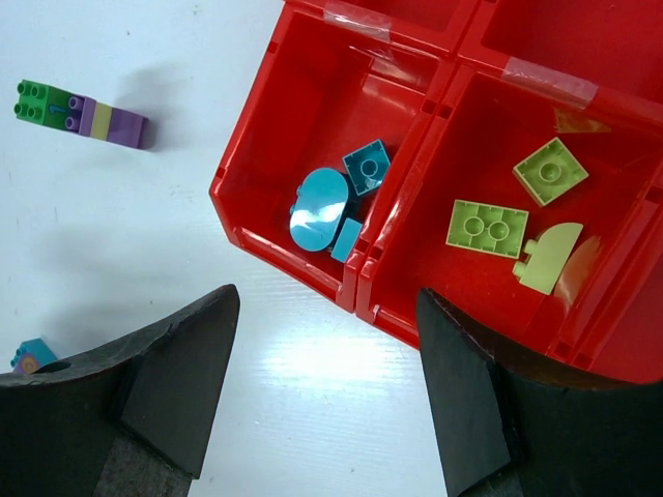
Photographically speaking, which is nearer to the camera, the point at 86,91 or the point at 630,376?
the point at 630,376

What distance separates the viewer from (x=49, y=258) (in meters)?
0.446

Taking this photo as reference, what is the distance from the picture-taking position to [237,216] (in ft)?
0.993

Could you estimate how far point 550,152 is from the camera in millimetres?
258

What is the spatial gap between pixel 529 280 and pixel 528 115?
0.099 meters

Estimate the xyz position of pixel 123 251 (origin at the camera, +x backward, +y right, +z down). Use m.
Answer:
(-0.408, -0.218, 0.005)

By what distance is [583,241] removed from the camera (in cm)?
24.5

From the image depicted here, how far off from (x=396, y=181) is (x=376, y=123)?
0.101 metres

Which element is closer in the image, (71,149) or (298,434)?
(298,434)

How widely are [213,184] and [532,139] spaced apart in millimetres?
219

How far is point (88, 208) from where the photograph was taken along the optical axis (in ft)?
1.386

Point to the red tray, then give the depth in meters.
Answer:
(272, 247), 0.304 meters

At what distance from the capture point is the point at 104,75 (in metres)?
0.410

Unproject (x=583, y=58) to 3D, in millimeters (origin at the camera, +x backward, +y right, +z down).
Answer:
(-265, 160, -124)

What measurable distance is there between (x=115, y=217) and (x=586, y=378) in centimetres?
43.7

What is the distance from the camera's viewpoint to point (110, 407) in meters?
0.070

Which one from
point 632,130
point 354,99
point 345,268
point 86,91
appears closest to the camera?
point 632,130

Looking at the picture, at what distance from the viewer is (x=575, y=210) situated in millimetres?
268
